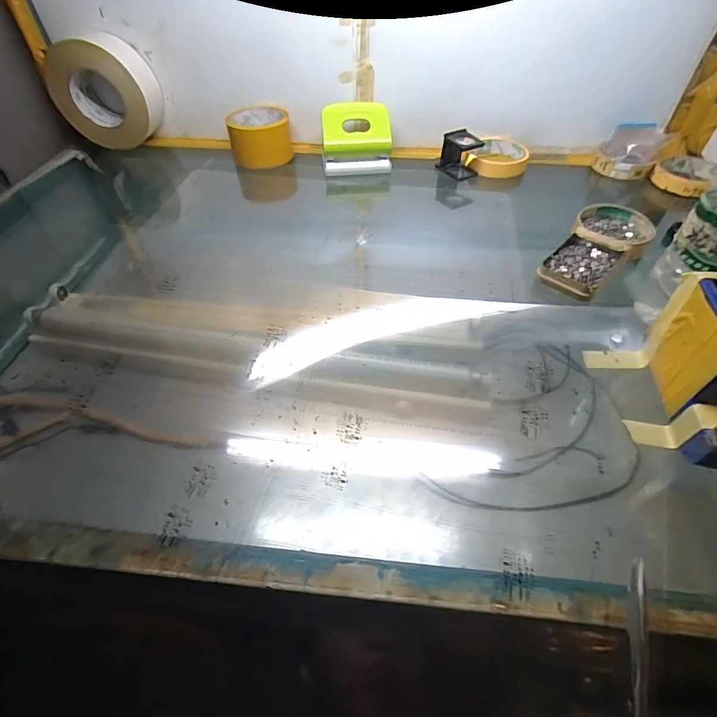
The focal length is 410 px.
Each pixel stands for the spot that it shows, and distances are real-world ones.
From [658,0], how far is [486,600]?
0.736m

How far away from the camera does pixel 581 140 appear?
0.649m

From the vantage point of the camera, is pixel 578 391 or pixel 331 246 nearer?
pixel 578 391

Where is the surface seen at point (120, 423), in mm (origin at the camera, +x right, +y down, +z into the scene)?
(-288, 78, 499)

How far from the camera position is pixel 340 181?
627 mm

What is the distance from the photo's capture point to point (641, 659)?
20.7 centimetres

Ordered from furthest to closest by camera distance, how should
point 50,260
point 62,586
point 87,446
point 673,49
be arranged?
1. point 50,260
2. point 673,49
3. point 87,446
4. point 62,586

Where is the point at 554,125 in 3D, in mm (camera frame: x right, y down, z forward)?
(306, -363, 643)

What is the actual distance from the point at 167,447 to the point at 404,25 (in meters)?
0.651

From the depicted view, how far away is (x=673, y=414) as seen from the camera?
0.318 meters

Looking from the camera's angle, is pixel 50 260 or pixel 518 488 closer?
pixel 518 488

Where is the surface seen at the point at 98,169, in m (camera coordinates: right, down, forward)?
(-0.443, -0.324, 0.705)

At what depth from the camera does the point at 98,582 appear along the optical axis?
481mm

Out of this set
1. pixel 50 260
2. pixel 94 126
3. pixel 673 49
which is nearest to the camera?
pixel 673 49

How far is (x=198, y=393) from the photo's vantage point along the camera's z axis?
50.0cm

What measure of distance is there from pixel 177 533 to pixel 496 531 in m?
0.314

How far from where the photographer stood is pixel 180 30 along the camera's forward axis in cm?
59.9

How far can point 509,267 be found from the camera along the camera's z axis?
0.459m

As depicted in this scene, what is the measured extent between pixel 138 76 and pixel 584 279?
2.178ft

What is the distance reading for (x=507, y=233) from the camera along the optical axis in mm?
512

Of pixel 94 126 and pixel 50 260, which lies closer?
pixel 94 126

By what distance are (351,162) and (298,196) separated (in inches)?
5.48

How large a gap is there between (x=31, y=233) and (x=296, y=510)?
664mm
